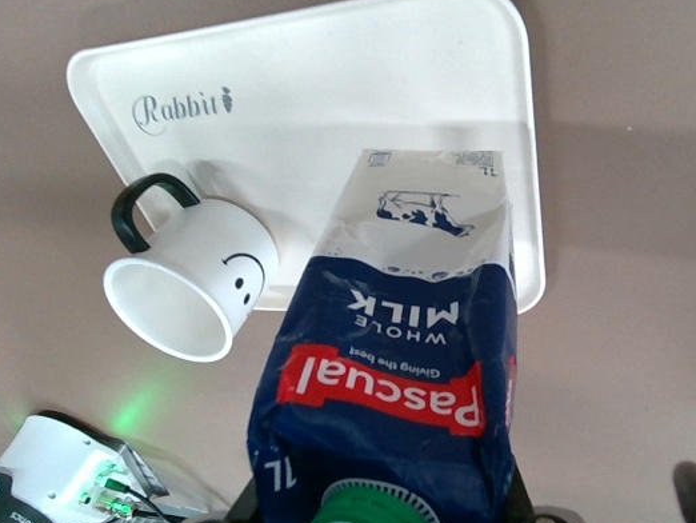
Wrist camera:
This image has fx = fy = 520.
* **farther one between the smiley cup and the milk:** The smiley cup
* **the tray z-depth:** 0.309 m
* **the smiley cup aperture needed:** 0.101 m
